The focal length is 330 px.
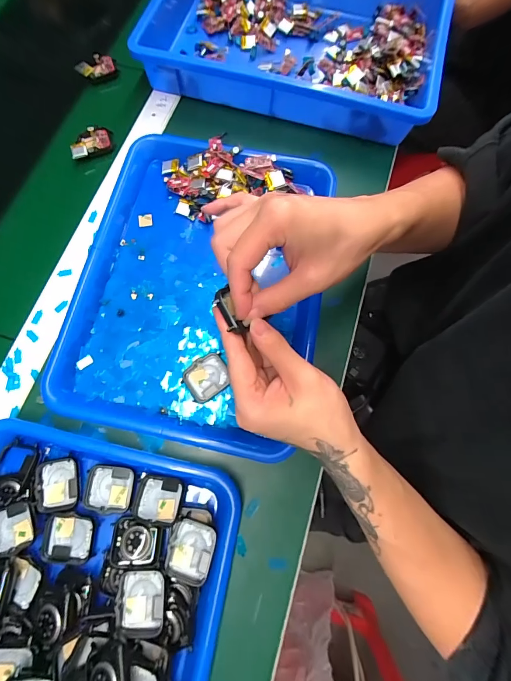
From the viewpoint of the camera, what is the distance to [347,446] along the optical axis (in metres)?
0.256

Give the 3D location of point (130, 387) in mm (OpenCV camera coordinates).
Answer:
(-129, 43, 337)

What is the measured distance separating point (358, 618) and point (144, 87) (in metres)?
1.134

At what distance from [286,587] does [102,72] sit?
25.39 inches

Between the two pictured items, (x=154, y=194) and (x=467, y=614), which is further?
(x=154, y=194)

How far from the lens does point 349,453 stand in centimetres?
25.6

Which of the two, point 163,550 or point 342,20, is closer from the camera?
point 163,550

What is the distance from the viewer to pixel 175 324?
0.348 meters

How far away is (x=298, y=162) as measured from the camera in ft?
1.237

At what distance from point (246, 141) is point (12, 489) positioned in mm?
467

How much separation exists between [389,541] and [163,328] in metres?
0.265

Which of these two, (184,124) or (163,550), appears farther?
(184,124)

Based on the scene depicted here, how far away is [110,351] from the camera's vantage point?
340mm

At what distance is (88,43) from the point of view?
0.911 meters

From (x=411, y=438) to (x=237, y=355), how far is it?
22.2 cm

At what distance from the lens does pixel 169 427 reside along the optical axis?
31.5 centimetres

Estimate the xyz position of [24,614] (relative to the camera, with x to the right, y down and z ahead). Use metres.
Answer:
(-0.191, 0.218, 0.287)

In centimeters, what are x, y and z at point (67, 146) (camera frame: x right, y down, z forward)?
(-24.3, -25.1, 38.1)

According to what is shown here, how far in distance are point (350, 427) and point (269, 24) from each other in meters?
0.537

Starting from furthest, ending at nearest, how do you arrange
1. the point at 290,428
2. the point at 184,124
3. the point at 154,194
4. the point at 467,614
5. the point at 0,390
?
the point at 184,124 → the point at 154,194 → the point at 0,390 → the point at 467,614 → the point at 290,428

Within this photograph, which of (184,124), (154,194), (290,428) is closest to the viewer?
(290,428)

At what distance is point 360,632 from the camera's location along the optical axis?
823mm

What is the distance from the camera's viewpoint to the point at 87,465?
31.7cm
